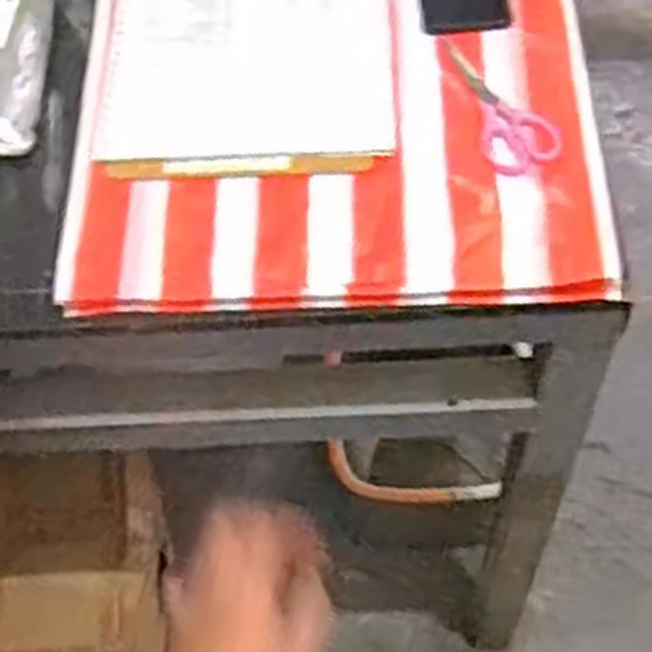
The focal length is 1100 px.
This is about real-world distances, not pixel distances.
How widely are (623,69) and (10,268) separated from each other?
57.80 inches

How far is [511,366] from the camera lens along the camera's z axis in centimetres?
92.4

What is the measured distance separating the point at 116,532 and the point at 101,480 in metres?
0.063

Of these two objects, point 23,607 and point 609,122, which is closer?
point 23,607

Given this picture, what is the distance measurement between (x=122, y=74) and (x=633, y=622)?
1031 millimetres

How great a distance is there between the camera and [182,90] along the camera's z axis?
0.910 meters

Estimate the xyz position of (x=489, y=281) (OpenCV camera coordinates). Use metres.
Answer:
(0.115, -0.032, 0.783)

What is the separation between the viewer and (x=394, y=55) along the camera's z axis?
90.5 cm

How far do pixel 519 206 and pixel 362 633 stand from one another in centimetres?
91.3

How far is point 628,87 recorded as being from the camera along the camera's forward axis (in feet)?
6.562

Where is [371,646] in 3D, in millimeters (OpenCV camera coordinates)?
(63, 445, 1555)

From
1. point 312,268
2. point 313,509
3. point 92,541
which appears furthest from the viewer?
point 313,509

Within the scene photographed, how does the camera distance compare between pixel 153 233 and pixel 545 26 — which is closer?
pixel 153 233

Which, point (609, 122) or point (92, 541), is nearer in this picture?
point (92, 541)

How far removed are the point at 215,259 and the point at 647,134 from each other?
136.0cm

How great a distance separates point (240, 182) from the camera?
0.847 metres

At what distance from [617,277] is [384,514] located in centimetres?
81.0

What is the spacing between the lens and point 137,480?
136.5cm

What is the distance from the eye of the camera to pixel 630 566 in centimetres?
153.7

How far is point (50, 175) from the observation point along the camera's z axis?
0.873 m

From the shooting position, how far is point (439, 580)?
5.046 ft

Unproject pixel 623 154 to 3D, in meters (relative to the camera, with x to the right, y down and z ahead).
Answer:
(0.524, -0.302, 1.944)

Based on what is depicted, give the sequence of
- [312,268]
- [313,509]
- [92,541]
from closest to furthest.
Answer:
[312,268] → [92,541] → [313,509]
